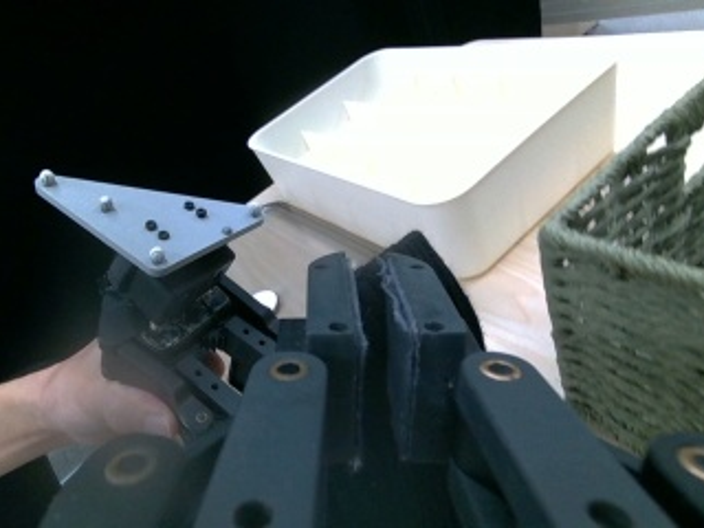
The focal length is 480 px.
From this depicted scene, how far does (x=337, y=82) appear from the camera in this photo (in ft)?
1.75

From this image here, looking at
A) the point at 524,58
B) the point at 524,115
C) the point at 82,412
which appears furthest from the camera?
the point at 524,115

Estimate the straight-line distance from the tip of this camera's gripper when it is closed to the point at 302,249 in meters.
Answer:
0.33

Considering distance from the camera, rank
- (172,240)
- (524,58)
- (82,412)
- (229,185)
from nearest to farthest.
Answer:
1. (172,240)
2. (82,412)
3. (524,58)
4. (229,185)

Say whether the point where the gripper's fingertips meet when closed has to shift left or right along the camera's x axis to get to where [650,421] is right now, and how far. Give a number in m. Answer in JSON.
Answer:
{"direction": "right", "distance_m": 0.118}

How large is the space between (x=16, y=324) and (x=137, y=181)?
1.534ft

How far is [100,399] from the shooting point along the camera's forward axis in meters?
0.23

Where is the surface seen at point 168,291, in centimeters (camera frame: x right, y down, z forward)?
(-7.5, 1.1, 19.0)

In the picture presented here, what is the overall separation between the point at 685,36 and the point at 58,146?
3.799 ft

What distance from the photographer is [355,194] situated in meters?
0.36

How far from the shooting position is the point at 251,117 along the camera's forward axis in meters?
1.32

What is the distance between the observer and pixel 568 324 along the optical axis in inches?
7.81

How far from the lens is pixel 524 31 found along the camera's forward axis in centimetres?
131.1

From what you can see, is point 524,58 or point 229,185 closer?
point 524,58

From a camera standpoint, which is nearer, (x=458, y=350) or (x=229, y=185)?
(x=458, y=350)

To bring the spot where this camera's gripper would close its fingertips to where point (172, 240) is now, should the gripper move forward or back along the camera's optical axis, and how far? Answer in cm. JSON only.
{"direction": "forward", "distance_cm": 7.4}

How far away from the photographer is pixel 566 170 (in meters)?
0.34

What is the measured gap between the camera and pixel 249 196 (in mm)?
1404

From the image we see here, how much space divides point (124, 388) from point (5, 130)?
1068 mm

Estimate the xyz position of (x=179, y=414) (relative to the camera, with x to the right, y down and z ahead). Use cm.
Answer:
(-7.3, 6.4, 19.8)

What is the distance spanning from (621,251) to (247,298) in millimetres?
170

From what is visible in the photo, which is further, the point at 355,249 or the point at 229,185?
the point at 229,185

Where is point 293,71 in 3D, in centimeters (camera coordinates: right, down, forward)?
(-16.6, -54.6, 134.1)

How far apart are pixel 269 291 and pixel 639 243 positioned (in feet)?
0.90

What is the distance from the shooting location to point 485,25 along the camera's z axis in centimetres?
137.9

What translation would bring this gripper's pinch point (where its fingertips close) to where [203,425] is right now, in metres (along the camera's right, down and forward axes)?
(-0.064, 0.062, 0.084)

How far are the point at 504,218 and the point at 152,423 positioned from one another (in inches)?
9.55
